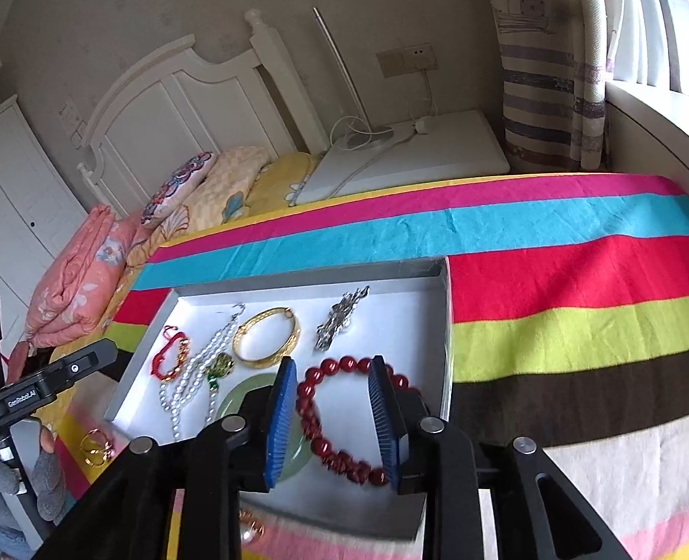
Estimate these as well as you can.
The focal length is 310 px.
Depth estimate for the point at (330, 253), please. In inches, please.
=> 11.8in.
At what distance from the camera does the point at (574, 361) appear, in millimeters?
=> 144mm.
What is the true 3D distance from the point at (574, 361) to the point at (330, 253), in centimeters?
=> 23.1cm.
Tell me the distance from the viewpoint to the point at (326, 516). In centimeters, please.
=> 13.4cm.
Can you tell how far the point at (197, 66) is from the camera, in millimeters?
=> 832mm.
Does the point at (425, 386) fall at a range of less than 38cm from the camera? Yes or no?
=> Yes.
